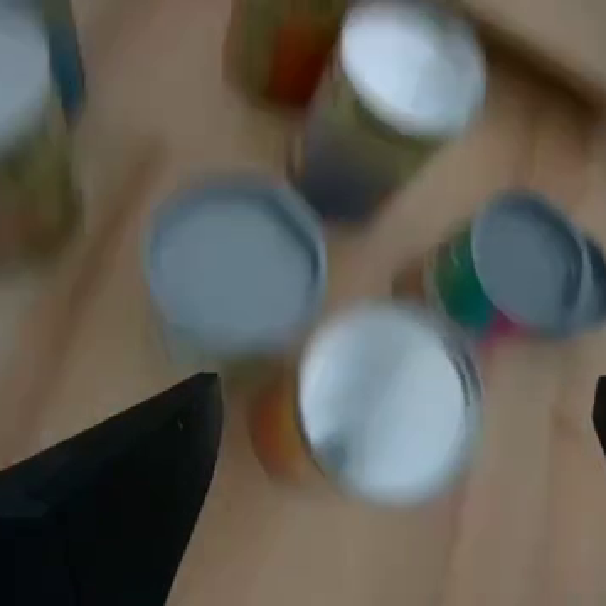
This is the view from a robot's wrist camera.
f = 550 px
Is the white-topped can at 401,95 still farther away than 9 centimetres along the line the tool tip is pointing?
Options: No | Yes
Yes
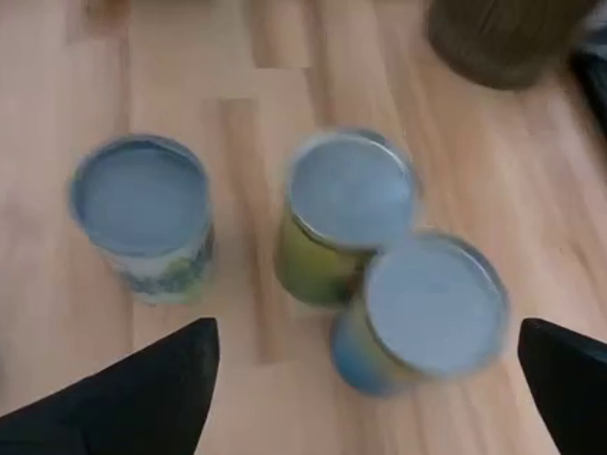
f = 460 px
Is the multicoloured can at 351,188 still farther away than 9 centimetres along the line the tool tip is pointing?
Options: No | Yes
Yes
